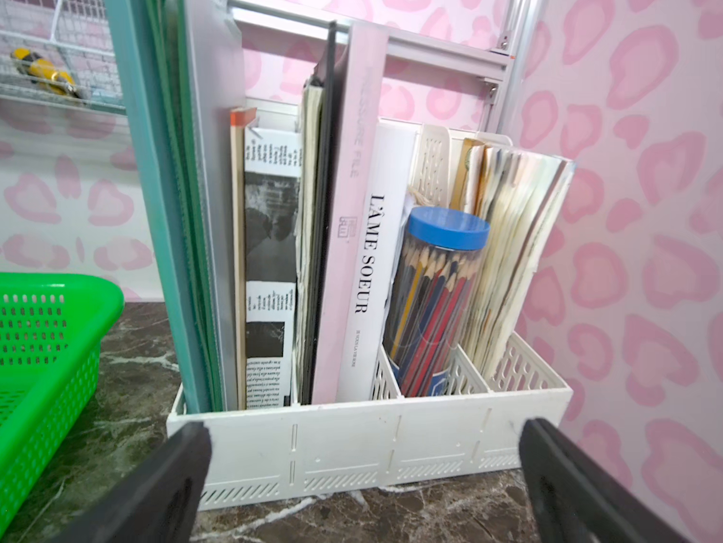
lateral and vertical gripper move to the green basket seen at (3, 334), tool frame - 35.8 cm to the left, 11.8 cm down
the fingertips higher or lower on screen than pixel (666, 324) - lower
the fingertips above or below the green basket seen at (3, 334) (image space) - below
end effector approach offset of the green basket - 18.7 cm
